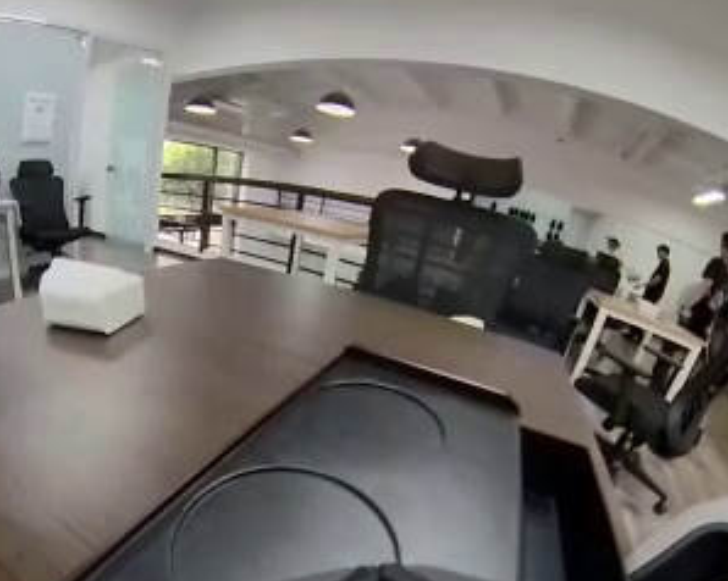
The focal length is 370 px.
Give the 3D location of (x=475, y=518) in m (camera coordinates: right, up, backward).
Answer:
(0.050, -0.097, -0.134)

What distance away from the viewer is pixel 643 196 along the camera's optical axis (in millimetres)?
3587

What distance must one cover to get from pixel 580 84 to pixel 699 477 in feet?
8.924

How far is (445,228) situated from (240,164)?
4.681 metres

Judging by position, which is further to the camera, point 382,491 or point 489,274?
point 489,274

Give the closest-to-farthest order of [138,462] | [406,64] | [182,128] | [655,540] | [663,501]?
[655,540] → [138,462] → [663,501] → [406,64] → [182,128]

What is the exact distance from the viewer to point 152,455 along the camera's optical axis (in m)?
0.217

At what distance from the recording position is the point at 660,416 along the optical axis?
1.200 metres

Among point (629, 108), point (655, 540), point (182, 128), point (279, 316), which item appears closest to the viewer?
point (655, 540)

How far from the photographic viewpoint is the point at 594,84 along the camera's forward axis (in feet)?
7.375

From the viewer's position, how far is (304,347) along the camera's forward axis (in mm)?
449

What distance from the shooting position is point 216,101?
480.5 centimetres

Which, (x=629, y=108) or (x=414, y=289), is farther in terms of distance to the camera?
(x=629, y=108)

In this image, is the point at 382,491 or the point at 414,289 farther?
the point at 414,289

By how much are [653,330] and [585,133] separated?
2630 millimetres

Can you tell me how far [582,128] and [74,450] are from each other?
4.784 metres

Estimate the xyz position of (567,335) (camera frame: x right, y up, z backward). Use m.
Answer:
(1.369, -0.251, -2.287)

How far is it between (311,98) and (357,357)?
205.08 inches

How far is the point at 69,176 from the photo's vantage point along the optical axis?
10.534ft

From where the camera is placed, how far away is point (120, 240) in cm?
412.6

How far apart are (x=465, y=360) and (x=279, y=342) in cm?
26.5

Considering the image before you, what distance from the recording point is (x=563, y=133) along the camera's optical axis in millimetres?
3844

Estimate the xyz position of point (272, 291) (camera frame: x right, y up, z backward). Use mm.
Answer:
(-166, 1, -669)
